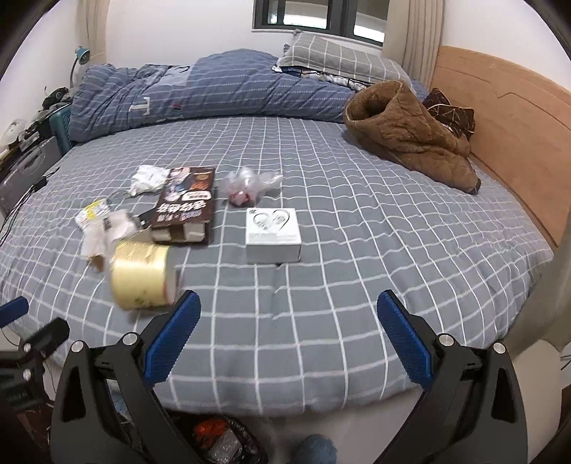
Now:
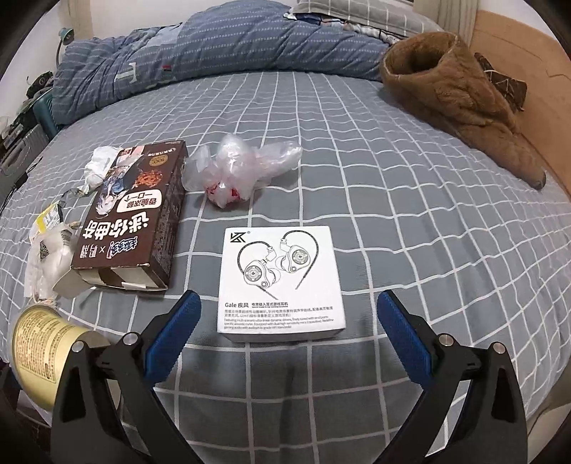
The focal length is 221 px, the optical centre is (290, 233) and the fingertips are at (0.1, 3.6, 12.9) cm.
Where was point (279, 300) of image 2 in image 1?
[272, 232]
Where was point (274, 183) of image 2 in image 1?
[267, 195]
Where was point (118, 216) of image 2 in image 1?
[184, 202]
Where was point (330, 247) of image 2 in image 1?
[295, 216]
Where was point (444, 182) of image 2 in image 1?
[373, 193]
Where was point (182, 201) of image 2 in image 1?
[214, 202]
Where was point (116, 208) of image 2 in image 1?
[181, 198]
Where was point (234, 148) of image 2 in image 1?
[248, 173]
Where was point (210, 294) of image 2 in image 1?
[236, 242]
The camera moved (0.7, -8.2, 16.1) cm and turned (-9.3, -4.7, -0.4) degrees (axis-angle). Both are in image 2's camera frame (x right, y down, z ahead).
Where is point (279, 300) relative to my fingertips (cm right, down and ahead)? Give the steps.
Same point in image 1: (272, 232)
Lens distortion: small
Without the rotation = (272, 232) rotated by (9.3, 4.7, 0.4) degrees = (290, 196)
Disparity in y = 196 - 300 = -104 px
Pixels from centre = 196 - 233 = -37 px
Depth = (focal length × move down - pixels from centre × move ahead) / disparity = (221 × (-8.2) - (-37) × 16.1) / (-104) = (-1812.2 - (-595.7)) / (-104) = -1216.5 / (-104) = 11.7 cm
Right of the camera ≈ -0.6 cm
Down from the camera ≈ 3.7 cm
Offset = (right, down, depth) - fingertips = (-0.6, 3.7, 11.7) - (0.1, 3.6, 12.9) = (-0.7, 0.1, -1.2) cm
Between the fingers? yes
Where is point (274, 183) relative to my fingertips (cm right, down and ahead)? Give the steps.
Same point in image 1: (267, 195)
Lens distortion: small
Without the rotation = (267, 195) rotated by (9.3, 4.7, 0.4) degrees = (285, 157)
Disparity in y = 157 - 183 = -26 px
Pixels from centre = 157 - 233 = -76 px
Depth = (focal length × move down - pixels from centre × move ahead) / disparity = (221 × (-8.2) - (-76) × 16.1) / (-26) = (-1812.2 - (-1223.6)) / (-26) = -588.6 / (-26) = 22.6 cm
Right of the camera = (x - centre x) × depth / focal length = (274 - 290) × 22.6 / 221 = -1.6 cm
Down from the camera = (y - centre y) × depth / focal length = (183 - 233) × 22.6 / 221 = -5.1 cm
Offset = (right, down, depth) - fingertips = (-1.6, -5.1, 22.6) - (0.1, 3.6, 12.9) = (-1.7, -8.7, 9.7) cm
Between the fingers? no
